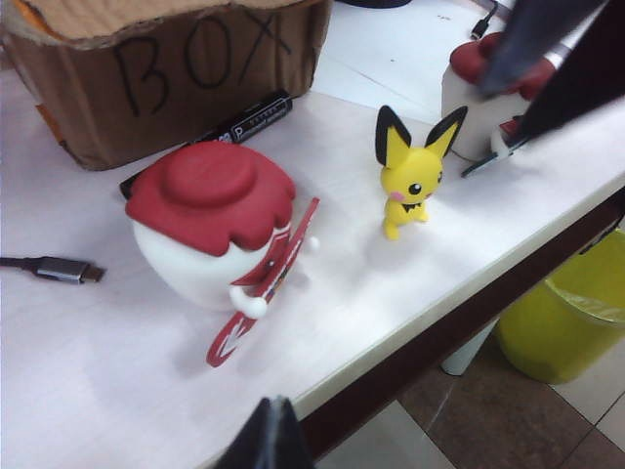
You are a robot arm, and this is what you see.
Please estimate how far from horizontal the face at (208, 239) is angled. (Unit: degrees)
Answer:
27°
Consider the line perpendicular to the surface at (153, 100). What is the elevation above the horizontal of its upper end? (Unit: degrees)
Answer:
1°
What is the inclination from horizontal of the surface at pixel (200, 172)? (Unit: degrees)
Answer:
6°
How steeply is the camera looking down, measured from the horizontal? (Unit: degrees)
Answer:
46°
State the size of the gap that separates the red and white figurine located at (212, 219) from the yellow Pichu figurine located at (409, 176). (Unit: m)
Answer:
0.051 metres
